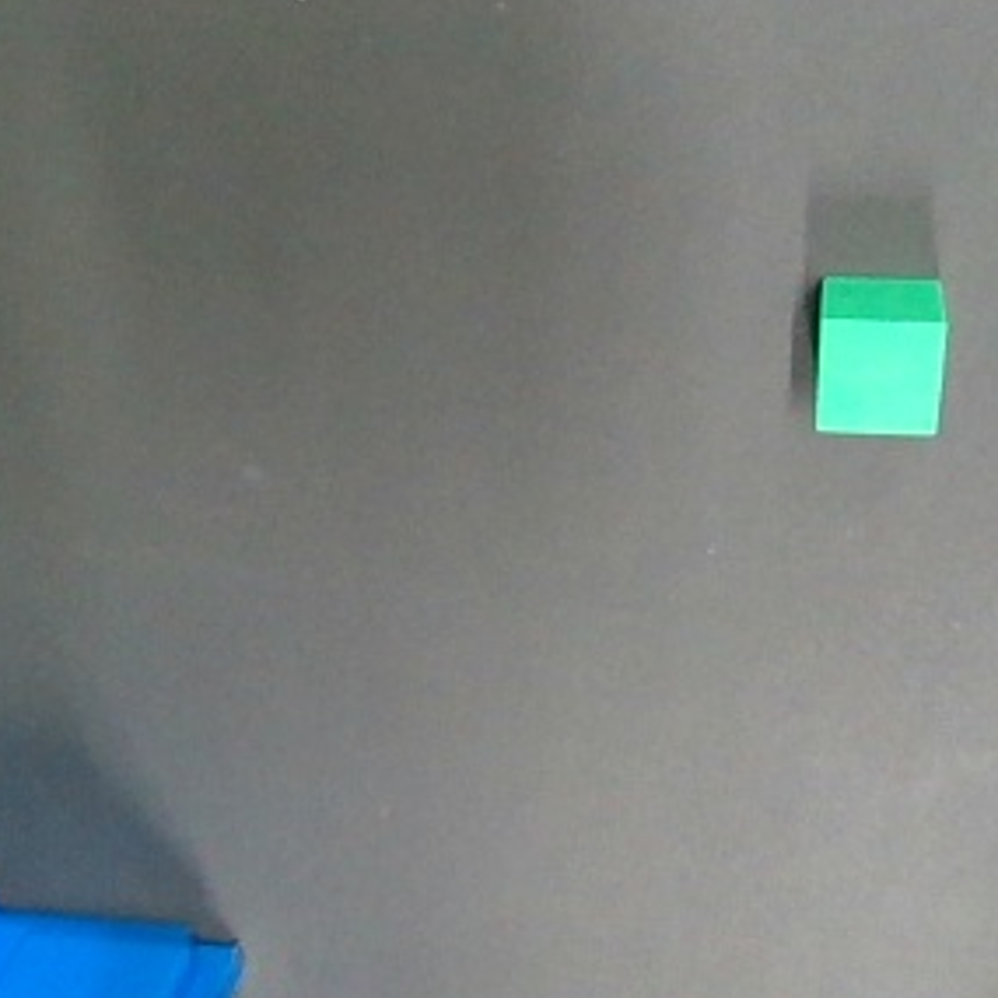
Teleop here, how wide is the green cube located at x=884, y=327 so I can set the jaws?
About 3.5 cm.
